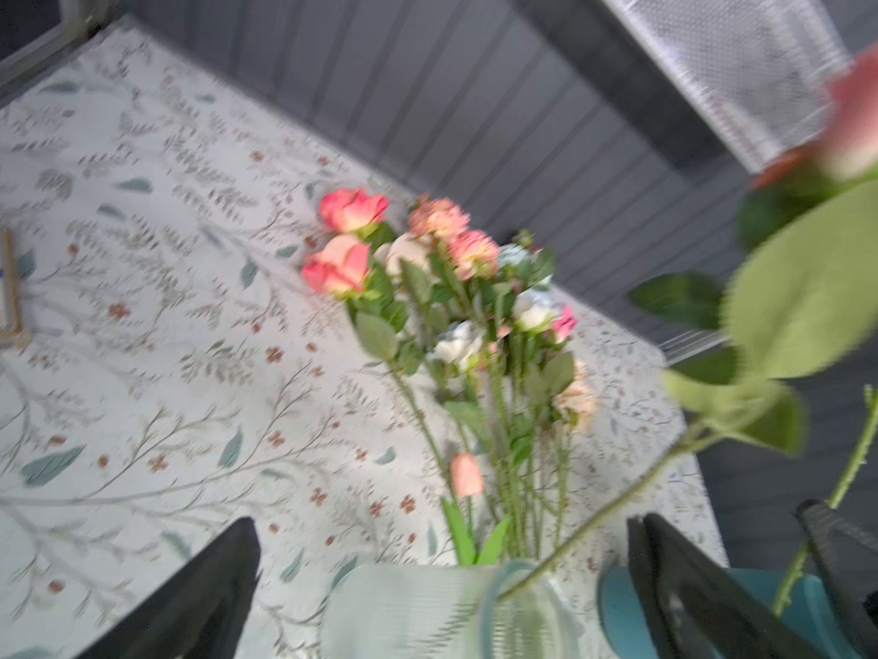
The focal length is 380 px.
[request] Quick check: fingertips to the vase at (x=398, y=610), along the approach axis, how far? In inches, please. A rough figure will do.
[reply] 3 in
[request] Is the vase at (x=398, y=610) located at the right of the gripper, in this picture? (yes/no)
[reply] no
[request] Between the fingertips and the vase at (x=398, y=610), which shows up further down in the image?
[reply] the vase at (x=398, y=610)
